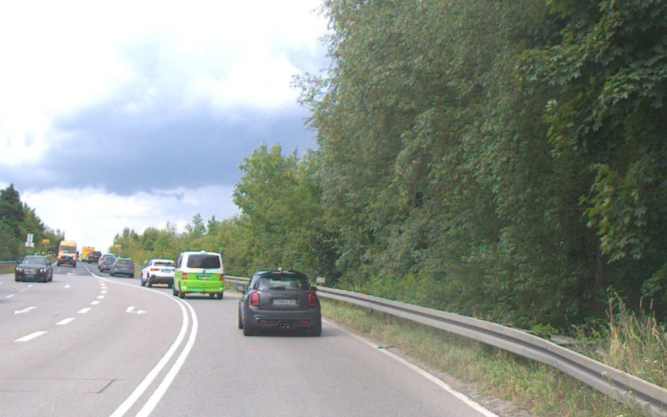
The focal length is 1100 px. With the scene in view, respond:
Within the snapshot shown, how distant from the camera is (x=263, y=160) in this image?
60611 mm

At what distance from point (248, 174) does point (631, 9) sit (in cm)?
5353

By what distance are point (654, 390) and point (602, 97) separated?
15.7 feet

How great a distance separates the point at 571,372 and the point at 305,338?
42.4 ft

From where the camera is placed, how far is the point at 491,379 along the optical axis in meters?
14.2

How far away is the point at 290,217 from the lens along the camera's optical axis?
51.2 meters

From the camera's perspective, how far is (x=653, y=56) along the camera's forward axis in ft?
43.2

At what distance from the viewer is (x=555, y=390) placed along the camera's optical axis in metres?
12.1

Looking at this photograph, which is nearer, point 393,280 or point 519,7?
point 519,7

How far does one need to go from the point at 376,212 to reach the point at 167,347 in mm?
6727

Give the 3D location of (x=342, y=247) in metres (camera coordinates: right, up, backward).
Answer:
(0.34, -1.56, -45.59)

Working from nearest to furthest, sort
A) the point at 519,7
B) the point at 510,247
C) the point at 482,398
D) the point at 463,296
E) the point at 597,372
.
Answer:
1. the point at 597,372
2. the point at 482,398
3. the point at 519,7
4. the point at 510,247
5. the point at 463,296

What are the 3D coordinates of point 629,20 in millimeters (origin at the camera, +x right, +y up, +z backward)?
(3443, 2073, -12965)

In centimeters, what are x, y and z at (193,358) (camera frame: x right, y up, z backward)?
(-239, -243, -1861)

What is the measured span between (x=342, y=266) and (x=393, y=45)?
22.0 meters

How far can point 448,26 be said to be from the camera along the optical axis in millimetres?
20945

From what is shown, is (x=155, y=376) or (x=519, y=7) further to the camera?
(x=519, y=7)

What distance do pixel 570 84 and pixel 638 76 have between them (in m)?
1.15

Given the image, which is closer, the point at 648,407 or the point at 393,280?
the point at 648,407

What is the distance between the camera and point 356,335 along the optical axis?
995 inches

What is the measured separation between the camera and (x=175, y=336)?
2420 centimetres

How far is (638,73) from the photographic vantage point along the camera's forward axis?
1295 cm

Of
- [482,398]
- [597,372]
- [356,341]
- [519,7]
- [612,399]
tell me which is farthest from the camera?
[356,341]
